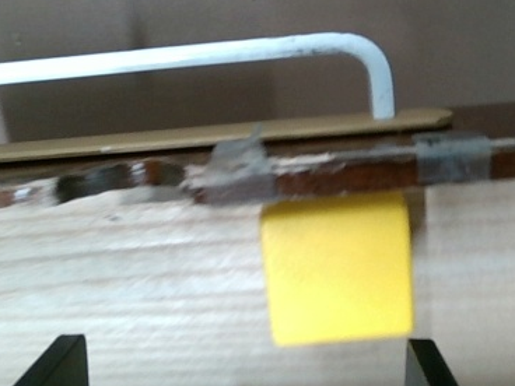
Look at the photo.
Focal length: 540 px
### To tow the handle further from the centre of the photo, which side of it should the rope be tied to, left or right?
Left

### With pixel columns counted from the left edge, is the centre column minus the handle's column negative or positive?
Positive

